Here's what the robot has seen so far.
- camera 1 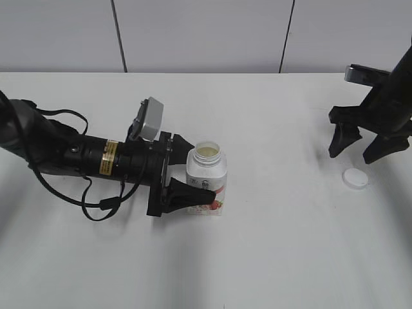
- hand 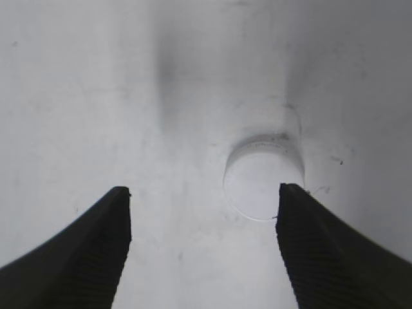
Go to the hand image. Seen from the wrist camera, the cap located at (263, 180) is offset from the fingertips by 2.9cm to the right.
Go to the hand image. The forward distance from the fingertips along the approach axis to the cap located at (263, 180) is 3.1cm.
